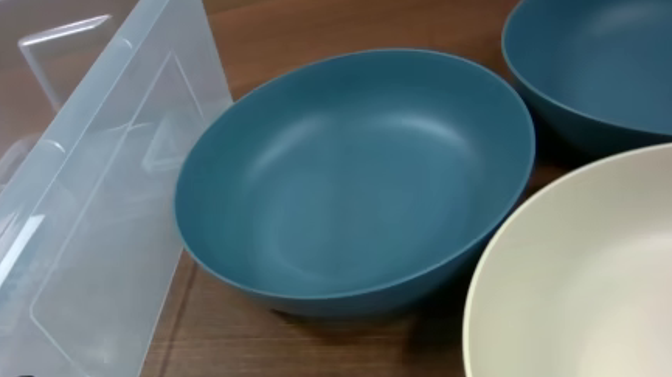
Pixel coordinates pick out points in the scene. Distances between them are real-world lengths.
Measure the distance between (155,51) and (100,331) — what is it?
0.513 feet

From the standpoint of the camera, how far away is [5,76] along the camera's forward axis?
43.3cm

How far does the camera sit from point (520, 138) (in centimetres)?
26.9

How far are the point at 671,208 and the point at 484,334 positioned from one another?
116 millimetres

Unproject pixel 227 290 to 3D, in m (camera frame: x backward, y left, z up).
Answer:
(-0.292, 0.065, -0.061)

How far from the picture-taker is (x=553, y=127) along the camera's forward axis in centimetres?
29.8

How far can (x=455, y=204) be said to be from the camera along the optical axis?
29.9cm

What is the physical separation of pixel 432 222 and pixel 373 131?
0.318 feet

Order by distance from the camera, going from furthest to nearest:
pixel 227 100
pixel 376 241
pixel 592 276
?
pixel 227 100
pixel 376 241
pixel 592 276

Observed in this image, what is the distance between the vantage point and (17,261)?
17.3cm

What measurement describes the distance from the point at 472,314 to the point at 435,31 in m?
0.315

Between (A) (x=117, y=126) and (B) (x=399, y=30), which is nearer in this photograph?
(A) (x=117, y=126)

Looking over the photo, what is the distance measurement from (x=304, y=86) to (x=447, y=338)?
8.12 inches

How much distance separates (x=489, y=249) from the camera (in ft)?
0.689

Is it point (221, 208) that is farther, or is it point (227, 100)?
point (227, 100)

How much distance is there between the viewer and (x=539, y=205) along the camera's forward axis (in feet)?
0.748

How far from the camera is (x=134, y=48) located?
26.0 centimetres

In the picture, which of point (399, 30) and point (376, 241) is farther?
point (399, 30)

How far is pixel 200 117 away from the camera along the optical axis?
0.361m

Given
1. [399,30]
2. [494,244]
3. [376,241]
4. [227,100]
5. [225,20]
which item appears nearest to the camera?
[494,244]

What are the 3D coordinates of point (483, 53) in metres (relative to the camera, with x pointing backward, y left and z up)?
(-0.407, -0.114, 0.104)

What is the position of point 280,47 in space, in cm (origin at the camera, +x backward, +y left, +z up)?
(-50.2, 5.6, 13.9)

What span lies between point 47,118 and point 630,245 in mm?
476
